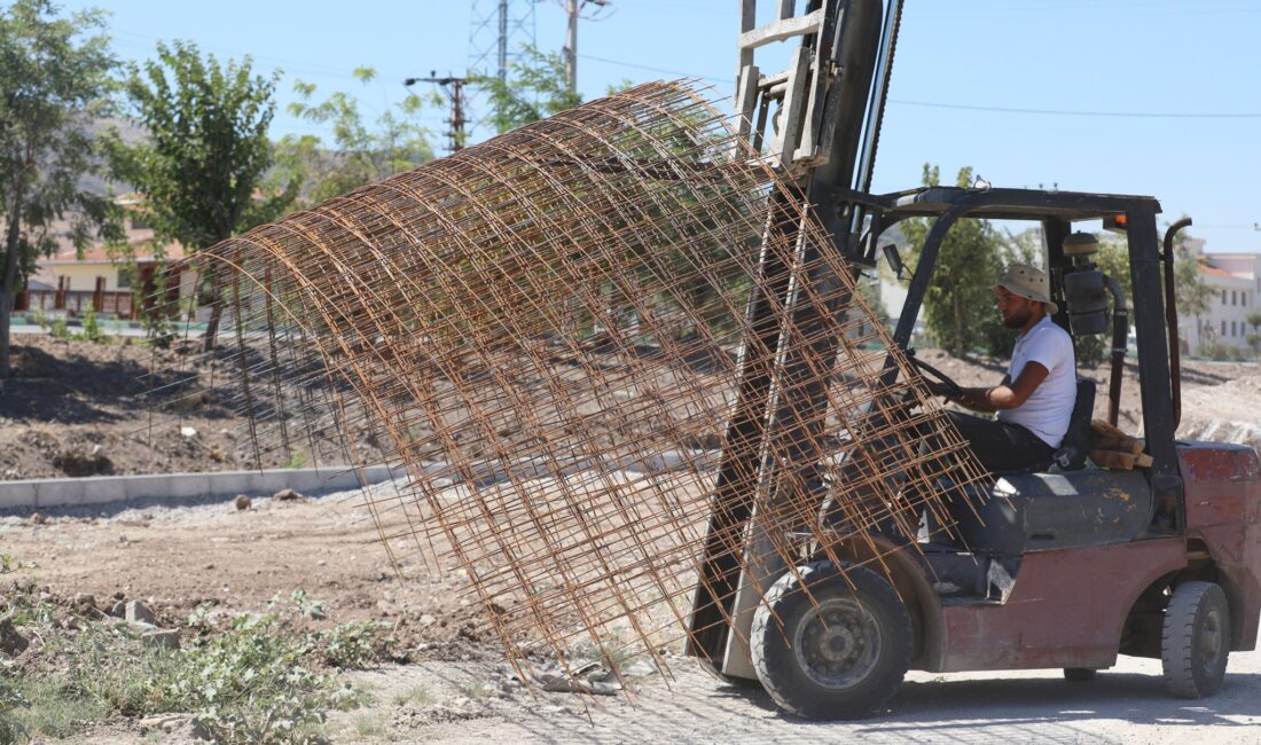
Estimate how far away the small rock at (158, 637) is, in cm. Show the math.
Edges: (141, 639), (180, 639)
Actual size ≈ 20.1 cm
Apparent size = 180 − 141 = 39 px
Focal length ≈ 1350 px
Distance from the camera = focal length × actual size ÷ apparent size = 1350 × 20.1 ÷ 39 = 695.8 cm
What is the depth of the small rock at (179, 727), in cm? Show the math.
Edges: (139, 728), (204, 728)
Actual size ≈ 27.7 cm
Apparent size = 204 − 139 = 65 px
Distance from the camera = focal length × actual size ÷ apparent size = 1350 × 27.7 ÷ 65 = 575.3 cm
